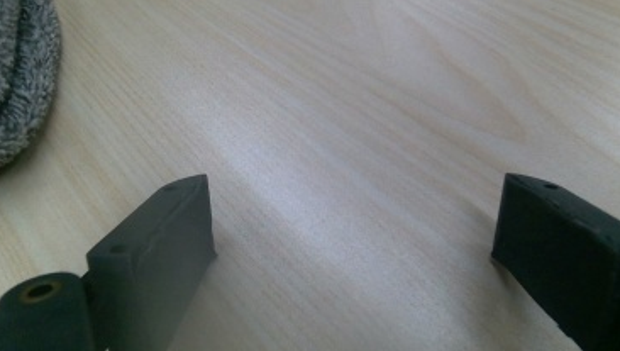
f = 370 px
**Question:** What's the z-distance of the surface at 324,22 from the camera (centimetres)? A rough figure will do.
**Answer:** Roughly 15cm.

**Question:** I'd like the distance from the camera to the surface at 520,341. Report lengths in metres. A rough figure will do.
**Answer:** Roughly 0.09m.

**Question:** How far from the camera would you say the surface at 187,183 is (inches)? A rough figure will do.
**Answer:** Roughly 3in.

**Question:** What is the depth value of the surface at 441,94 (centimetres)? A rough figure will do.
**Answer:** Roughly 13cm.

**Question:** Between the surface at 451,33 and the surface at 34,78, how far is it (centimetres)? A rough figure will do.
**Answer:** Roughly 15cm.

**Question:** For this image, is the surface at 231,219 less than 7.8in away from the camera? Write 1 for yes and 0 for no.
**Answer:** 1

